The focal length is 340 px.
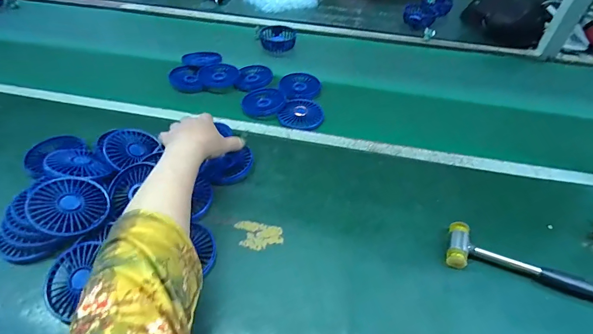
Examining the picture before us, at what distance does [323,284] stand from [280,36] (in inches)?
24.34

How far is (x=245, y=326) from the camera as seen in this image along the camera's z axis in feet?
1.268

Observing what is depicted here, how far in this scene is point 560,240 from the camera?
474 millimetres

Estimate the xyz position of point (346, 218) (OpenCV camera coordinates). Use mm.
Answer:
(71, 74, 487)

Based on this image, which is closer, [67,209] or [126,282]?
[126,282]

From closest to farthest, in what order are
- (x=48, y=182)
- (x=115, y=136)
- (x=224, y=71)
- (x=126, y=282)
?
(x=126, y=282)
(x=48, y=182)
(x=115, y=136)
(x=224, y=71)

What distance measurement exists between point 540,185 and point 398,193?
0.230 m

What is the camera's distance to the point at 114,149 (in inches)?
19.88

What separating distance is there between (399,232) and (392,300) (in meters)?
0.102

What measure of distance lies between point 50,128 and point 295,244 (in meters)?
0.477

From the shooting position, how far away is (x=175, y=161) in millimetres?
386

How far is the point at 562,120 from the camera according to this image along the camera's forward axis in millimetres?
692

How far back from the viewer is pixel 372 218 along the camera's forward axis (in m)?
0.492

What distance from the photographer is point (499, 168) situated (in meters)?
0.548

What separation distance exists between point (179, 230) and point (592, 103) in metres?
0.956

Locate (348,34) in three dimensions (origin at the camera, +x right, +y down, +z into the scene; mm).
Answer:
(132, -337, 862)

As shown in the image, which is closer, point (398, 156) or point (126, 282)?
point (126, 282)

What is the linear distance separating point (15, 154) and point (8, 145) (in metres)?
0.031

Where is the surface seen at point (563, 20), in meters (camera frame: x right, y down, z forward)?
(0.586, -0.321, 0.742)

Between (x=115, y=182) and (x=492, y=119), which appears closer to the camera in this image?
(x=115, y=182)

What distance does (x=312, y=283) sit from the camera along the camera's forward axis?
0.419 metres

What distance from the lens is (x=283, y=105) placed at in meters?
0.654

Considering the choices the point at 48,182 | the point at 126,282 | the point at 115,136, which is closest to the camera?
the point at 126,282
